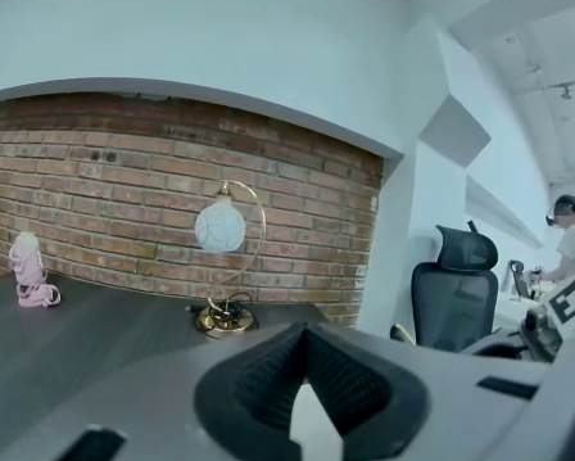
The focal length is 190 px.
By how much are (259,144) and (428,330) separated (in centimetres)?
86.7

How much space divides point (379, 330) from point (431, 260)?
0.365 meters

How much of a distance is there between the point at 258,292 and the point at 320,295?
0.837 ft

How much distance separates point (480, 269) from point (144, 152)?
4.311ft

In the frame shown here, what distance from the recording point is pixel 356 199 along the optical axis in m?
0.783

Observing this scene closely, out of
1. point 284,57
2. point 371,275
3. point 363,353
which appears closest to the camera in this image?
point 363,353

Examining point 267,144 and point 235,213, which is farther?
point 267,144

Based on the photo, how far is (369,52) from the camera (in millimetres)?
599

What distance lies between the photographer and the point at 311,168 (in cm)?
71.9

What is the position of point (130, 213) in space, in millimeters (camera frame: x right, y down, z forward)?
(-530, -54, 564)

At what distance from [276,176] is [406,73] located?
77.9cm

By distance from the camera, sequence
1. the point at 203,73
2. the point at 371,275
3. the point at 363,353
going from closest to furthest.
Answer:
1. the point at 363,353
2. the point at 203,73
3. the point at 371,275

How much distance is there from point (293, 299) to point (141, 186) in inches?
26.80

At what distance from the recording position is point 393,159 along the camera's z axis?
2.427 feet

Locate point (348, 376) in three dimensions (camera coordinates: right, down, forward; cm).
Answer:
(2.4, 6.0, 6.6)

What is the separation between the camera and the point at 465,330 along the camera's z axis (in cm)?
50.7

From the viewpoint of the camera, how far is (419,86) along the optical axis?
58.4 centimetres

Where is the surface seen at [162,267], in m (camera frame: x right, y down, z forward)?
(-0.428, 0.127, 0.606)

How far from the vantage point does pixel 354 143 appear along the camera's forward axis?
68.5cm

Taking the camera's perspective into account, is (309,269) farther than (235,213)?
Yes

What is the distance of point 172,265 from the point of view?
61.5 cm

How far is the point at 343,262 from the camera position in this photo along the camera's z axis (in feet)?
2.589

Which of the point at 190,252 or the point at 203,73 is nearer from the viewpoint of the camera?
the point at 203,73
